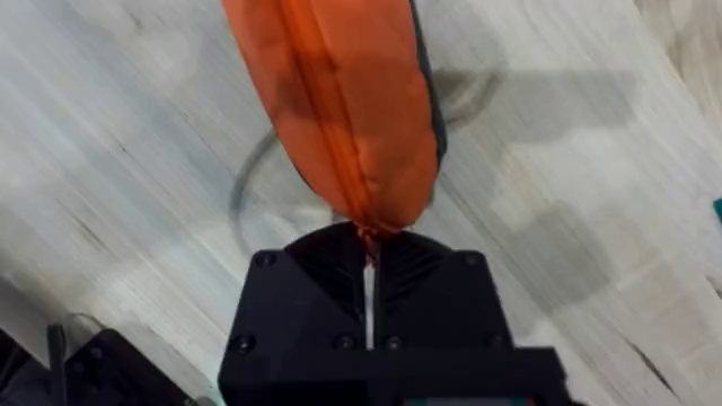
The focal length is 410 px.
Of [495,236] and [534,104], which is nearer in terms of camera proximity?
[534,104]

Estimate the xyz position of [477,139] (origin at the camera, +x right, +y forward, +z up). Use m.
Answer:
(0.065, 0.241, 0.034)

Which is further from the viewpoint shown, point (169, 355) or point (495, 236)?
point (169, 355)

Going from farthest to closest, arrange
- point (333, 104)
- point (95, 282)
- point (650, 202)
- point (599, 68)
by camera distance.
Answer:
point (95, 282) → point (650, 202) → point (599, 68) → point (333, 104)

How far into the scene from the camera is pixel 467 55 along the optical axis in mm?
228

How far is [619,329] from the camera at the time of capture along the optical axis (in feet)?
0.89

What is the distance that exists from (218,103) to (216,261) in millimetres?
104

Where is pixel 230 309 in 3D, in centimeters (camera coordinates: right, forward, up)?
(-9.4, 28.6, -7.8)

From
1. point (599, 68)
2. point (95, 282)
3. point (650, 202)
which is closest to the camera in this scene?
point (599, 68)

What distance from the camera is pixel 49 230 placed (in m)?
0.28

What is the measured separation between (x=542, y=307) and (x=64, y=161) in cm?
32.0

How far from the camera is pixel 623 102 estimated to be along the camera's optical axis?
23.0 cm

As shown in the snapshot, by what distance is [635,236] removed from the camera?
0.828 ft

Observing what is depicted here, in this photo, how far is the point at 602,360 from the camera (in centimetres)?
27.9

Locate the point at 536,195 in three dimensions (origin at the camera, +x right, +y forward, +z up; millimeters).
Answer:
(102, 248, 1)

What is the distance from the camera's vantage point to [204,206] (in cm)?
26.4

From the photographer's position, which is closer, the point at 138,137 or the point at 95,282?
the point at 138,137

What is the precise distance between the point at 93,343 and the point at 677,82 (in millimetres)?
406

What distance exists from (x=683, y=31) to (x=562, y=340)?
7.74 inches

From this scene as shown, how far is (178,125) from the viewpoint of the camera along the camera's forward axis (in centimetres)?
24.9

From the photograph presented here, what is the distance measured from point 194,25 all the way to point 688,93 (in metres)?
0.28

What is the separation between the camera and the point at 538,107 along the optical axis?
234 millimetres

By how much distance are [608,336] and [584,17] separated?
0.661ft
